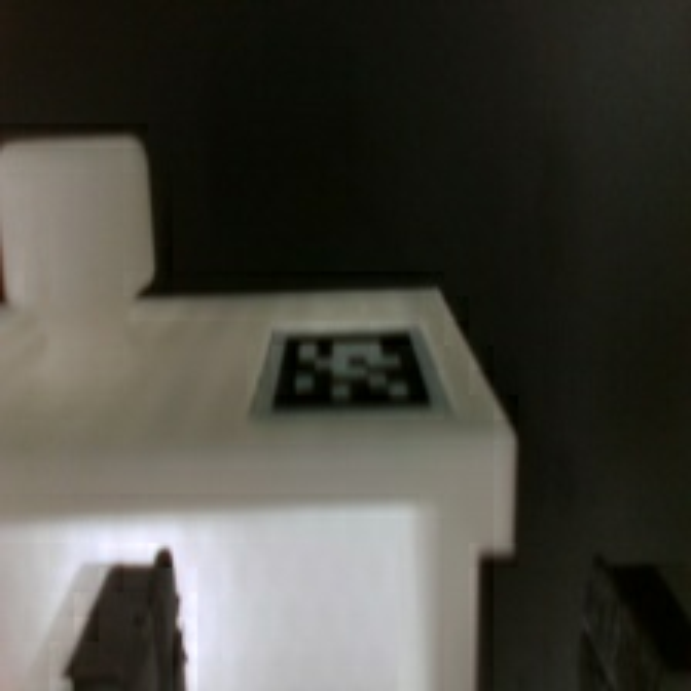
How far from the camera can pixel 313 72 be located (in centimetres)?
8.8

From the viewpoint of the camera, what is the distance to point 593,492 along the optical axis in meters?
0.100

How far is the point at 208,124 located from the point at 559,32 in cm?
6.4

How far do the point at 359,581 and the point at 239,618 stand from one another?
0.026m

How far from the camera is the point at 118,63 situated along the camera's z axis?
0.284 ft

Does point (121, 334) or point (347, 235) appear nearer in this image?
point (121, 334)

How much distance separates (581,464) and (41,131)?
0.358 ft

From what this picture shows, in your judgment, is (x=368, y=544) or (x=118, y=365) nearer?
(x=118, y=365)

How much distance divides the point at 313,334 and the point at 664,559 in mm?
80

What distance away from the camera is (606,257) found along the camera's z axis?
9.4cm

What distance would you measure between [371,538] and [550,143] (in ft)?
0.181

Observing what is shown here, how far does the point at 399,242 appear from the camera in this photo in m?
0.092

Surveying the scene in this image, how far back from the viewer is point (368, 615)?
0.102 m

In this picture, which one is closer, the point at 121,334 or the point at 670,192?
the point at 121,334

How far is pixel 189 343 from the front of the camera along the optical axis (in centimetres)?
7.6

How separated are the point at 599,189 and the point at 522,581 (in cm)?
4.7

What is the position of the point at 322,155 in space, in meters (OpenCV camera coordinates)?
(-0.005, -0.019, 0.090)

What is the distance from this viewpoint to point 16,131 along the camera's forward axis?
8.8cm

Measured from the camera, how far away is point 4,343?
0.076 m

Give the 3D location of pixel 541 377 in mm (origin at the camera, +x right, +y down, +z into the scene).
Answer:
(38, 4, 97)

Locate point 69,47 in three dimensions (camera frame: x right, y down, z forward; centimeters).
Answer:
(-5.0, -2.9, 8.6)
